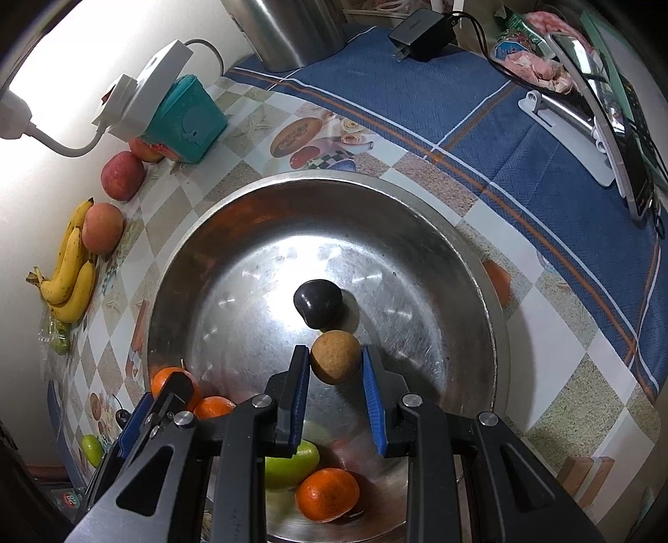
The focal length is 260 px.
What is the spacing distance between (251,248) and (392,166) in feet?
0.377

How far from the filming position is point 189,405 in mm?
130

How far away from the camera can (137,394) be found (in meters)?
0.191

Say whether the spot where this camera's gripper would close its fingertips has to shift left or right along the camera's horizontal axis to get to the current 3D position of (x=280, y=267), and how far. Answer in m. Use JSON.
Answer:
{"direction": "left", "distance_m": 0.036}

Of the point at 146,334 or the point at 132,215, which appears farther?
the point at 132,215

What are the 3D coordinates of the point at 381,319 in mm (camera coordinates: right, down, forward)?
(27, 18, 142)

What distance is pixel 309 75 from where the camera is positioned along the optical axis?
0.219 m

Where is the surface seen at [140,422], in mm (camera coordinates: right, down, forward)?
(-121, 85, 110)

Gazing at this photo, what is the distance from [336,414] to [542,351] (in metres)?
0.130

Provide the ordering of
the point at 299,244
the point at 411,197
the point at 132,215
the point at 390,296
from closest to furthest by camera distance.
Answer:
the point at 411,197 → the point at 390,296 → the point at 299,244 → the point at 132,215

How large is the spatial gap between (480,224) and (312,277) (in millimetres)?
112

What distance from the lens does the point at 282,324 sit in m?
0.160

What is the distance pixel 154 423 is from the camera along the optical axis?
0.294 ft

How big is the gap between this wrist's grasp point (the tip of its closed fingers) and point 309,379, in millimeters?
30

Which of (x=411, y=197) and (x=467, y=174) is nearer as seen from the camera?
(x=411, y=197)

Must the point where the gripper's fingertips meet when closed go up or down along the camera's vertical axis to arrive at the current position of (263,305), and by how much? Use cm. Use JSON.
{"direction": "up", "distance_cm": 2.4}

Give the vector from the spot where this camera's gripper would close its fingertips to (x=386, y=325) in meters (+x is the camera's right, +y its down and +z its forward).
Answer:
(0.029, -0.015, 0.011)

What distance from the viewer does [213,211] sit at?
157mm

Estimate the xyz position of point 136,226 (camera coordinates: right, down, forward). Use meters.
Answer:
(-0.246, -0.076, 0.245)

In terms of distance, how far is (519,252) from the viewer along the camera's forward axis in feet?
0.408

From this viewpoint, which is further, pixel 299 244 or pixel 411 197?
pixel 299 244

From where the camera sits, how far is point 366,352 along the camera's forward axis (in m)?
0.114

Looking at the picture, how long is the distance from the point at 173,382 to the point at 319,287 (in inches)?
4.13

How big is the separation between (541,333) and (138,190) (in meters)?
0.469

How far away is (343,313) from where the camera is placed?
0.491ft

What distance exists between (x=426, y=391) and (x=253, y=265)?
0.138 metres

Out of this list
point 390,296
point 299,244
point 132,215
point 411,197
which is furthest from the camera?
point 132,215
